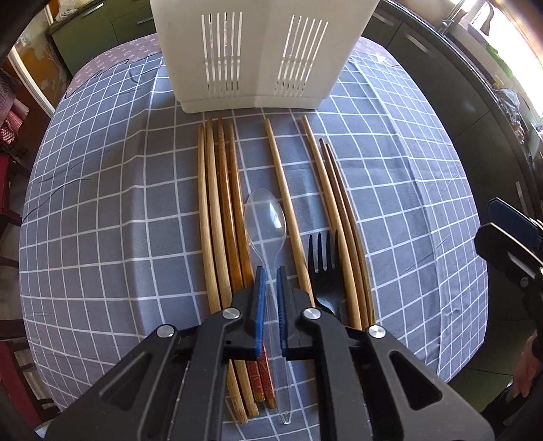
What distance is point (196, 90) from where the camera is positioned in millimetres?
132

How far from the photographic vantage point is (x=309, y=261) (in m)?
0.140

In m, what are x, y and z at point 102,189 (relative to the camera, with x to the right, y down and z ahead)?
(-0.141, -0.028, 0.133)

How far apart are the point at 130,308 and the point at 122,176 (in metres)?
0.104

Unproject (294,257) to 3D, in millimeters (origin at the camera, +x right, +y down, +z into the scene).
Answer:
(17, 24, 139)

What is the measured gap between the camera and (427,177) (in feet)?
0.591

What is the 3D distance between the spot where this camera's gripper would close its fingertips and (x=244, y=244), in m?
0.027

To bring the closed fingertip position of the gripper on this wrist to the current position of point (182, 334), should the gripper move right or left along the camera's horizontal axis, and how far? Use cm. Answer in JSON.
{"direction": "left", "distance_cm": 3.5}

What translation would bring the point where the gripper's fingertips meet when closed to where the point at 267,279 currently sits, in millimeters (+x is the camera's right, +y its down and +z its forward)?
(-1, 3, 4)

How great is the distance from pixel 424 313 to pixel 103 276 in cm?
27.5

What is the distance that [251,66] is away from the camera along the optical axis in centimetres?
11.9

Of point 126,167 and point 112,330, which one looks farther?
point 126,167

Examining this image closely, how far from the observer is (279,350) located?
0.123 m

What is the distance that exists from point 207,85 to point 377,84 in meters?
0.228

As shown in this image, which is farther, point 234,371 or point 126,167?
point 126,167

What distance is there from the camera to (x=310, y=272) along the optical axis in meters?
0.138

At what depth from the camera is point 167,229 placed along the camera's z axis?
13.4 cm

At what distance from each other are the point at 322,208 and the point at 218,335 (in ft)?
0.380

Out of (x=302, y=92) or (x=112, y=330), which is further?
(x=302, y=92)

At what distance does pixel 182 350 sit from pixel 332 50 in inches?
7.46

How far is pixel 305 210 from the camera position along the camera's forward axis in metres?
0.150

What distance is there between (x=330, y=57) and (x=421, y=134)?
0.174 m

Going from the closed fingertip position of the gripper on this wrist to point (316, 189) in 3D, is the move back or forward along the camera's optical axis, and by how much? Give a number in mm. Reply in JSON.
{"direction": "forward", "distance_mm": 24}

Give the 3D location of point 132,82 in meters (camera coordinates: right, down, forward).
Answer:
(-0.161, -0.164, 0.164)

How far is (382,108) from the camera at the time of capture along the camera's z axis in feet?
0.635
